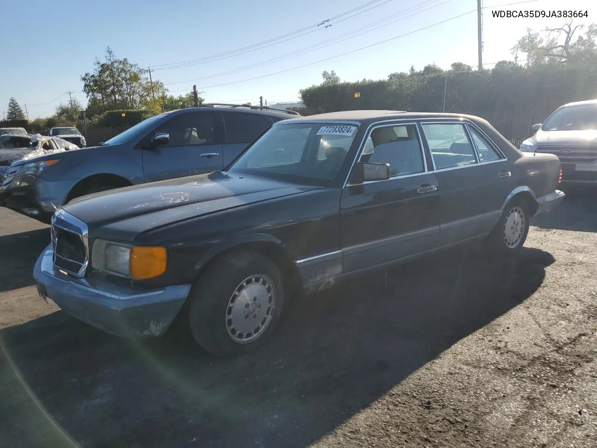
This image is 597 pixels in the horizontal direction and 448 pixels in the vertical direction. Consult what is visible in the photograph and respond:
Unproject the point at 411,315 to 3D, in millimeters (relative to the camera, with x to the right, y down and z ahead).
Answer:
(936, 758, 3977)

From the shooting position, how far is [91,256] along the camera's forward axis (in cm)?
307

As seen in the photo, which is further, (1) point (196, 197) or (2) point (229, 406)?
(1) point (196, 197)

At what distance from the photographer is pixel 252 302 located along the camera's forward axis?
10.8 feet

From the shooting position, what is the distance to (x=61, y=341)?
3572 mm

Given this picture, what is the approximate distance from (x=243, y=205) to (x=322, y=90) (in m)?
29.1

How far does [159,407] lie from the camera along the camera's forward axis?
9.04ft

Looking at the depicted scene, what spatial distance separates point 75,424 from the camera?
2.60 m

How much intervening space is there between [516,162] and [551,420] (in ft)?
10.9

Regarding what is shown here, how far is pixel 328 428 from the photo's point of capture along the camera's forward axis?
2.54 meters

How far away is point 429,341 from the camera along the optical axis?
138 inches

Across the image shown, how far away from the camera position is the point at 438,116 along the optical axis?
4.70 m

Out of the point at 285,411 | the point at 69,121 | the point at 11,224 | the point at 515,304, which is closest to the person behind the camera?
the point at 285,411

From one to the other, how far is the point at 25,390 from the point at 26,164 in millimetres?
4099

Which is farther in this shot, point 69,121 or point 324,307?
point 69,121

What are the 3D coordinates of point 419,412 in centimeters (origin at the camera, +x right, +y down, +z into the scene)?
(67, 105, 266)

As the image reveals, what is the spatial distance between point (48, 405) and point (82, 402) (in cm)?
18

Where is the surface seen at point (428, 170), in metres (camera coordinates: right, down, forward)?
(1.19, -0.49, 4.39)

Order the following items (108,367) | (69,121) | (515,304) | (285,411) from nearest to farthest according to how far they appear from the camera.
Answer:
(285,411)
(108,367)
(515,304)
(69,121)

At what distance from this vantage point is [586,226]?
6.88 metres

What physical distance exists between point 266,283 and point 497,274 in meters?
2.77

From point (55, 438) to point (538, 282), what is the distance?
424 centimetres

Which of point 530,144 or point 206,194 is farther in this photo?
point 530,144
